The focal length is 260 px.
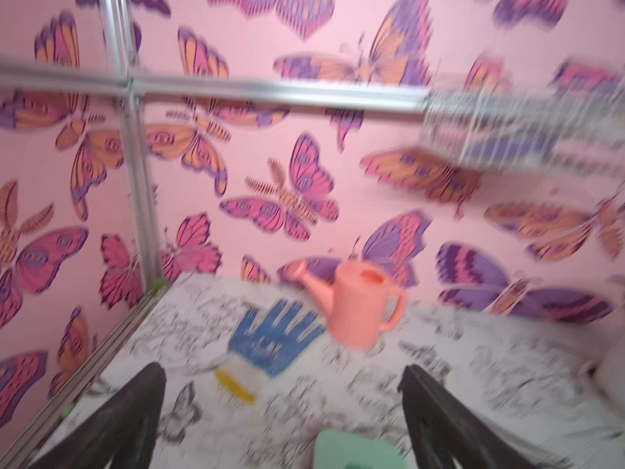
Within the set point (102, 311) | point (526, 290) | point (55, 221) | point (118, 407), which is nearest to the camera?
point (118, 407)

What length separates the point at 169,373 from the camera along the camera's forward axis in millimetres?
385

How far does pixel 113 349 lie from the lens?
43.4 centimetres

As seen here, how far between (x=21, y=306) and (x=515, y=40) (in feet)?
2.664

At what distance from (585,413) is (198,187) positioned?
0.745 m

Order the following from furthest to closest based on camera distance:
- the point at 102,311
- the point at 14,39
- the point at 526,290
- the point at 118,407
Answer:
the point at 526,290 → the point at 102,311 → the point at 14,39 → the point at 118,407

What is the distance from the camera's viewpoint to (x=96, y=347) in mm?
456

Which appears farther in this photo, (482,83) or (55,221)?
(482,83)

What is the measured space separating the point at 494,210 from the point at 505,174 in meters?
0.067

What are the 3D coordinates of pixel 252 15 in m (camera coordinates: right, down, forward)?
(-0.102, -0.344, 0.427)

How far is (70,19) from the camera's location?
33.7cm

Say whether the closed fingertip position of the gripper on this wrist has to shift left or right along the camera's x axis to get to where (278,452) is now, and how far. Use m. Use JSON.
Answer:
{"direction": "left", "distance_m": 0.033}

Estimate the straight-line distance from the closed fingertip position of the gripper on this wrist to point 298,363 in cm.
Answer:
37.4

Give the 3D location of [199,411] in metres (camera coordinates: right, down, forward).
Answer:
(-0.155, 0.227, 0.347)

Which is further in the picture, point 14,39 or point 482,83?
point 482,83

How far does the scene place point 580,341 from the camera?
58.9 centimetres

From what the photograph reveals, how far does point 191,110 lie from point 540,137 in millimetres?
540

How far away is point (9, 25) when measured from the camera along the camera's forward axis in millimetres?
264

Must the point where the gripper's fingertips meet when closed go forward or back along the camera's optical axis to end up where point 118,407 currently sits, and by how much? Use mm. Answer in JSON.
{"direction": "back", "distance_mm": 28}

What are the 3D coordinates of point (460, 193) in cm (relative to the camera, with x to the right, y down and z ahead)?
(28.3, -7.5, 54.2)

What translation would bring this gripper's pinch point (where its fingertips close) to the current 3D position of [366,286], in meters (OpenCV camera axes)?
(0.096, 0.031, 0.354)

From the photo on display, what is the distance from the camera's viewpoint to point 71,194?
367mm

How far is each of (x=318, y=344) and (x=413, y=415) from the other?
408 millimetres

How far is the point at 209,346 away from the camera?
438 mm

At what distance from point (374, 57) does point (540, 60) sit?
261mm

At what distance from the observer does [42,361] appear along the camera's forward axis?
347 mm
